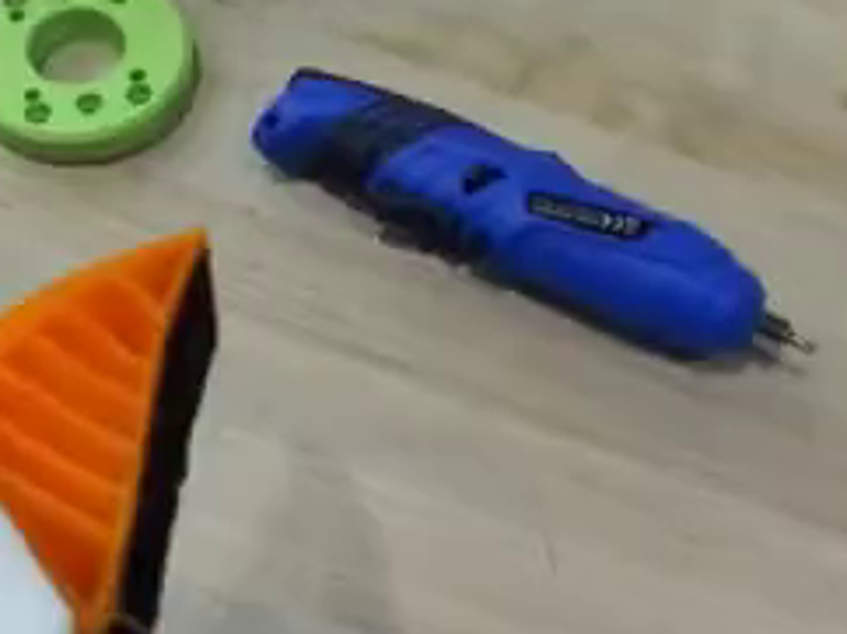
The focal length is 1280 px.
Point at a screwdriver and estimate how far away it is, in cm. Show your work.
Location: (519, 215)
Edge pixels: (266, 105), (794, 338)
Apparent size = √((794 - 266)² + (338 - 105)²) = 577 px
Actual size ≈ 22.2 cm
Distance from the camera = focal length × actual size / apparent size = 1280 × 22.2 / 577 = 49.2 cm
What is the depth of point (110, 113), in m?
0.495
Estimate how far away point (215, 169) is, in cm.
51.2
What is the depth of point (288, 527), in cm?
44.3
